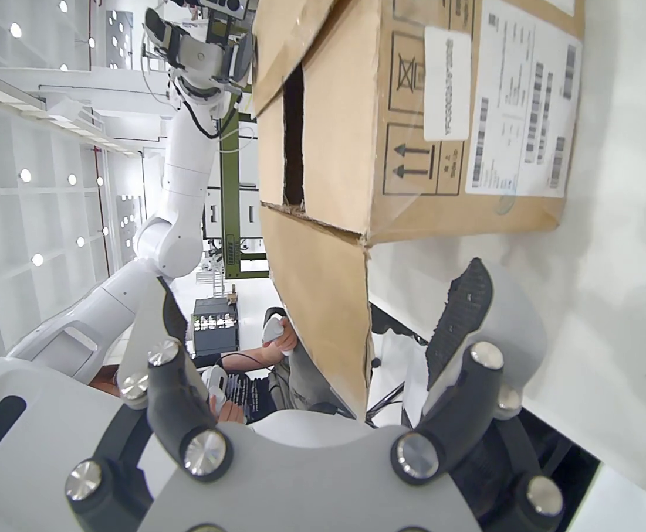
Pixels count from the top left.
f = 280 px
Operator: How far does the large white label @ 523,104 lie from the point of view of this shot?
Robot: 5.9 inches.
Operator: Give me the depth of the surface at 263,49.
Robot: 11.5 inches.
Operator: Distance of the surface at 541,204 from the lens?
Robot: 6.9 inches.
